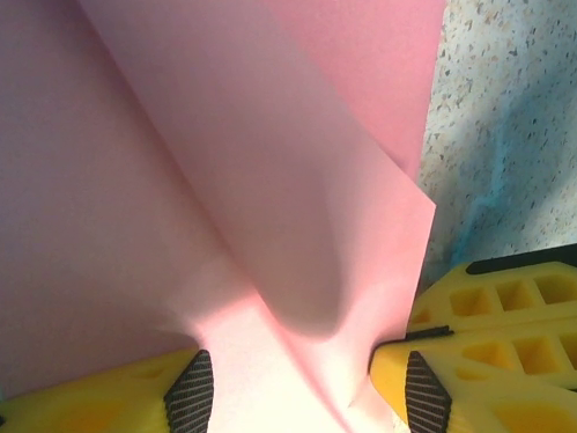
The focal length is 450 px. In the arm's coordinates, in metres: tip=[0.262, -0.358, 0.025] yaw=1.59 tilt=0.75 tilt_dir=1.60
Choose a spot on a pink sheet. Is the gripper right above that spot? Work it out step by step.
Pink sheet: pixel (199, 188)
Where the gripper would land: (263, 334)
Offset right in the image: about -0.012 m
Offset up in the image: about 0.040 m
Image right, in the arm's axes = (cos(yaw), sin(yaw)) = (cos(1.59), sin(1.59)) = (-0.019, 1.000)
Image up, in the arm's axes = (-sin(yaw), cos(yaw)) = (-1.000, -0.019)
Move = offset right * image right + offset up * image up = -0.012 * (-0.019, 1.000) + 0.040 * (-1.000, -0.019) = (-0.040, -0.013) m
New position = tip + move = (0.262, -0.358) + (-0.040, -0.013) = (0.222, -0.371) m
Distance to move = sqrt((-0.040)^2 + (-0.013)^2) = 0.042 m
Lined up (within 0.02 m)? 0.042 >= 0.02, so no
